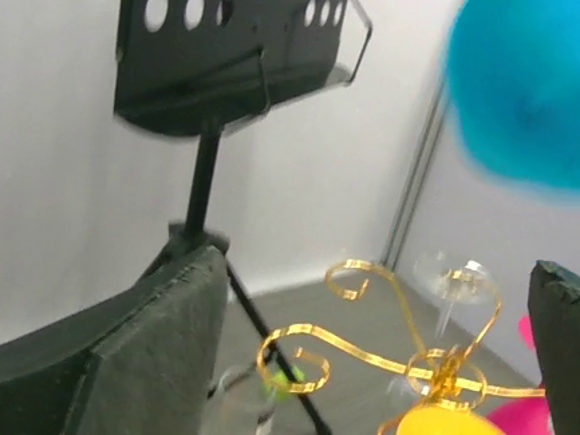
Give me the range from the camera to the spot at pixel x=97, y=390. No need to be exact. 9 cm
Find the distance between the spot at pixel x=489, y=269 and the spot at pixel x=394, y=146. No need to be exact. 29 cm
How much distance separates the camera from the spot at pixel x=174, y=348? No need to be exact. 12 cm
